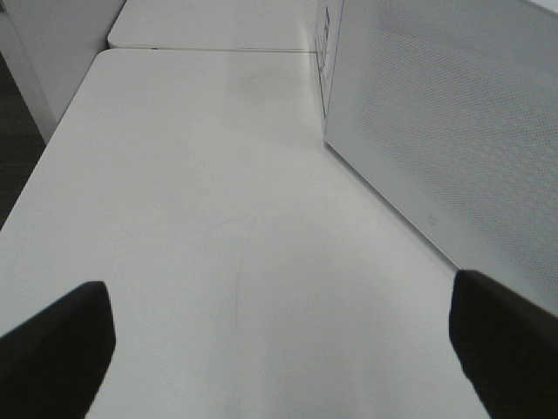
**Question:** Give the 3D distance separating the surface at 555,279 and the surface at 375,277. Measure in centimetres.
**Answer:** 14.5 cm

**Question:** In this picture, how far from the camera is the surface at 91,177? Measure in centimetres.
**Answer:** 49.5 cm

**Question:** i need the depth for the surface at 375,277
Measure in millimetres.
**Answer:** 414 mm

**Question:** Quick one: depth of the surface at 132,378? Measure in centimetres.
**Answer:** 34.5 cm

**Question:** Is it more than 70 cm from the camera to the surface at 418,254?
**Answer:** no

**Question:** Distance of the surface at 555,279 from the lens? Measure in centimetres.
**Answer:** 33.0 cm

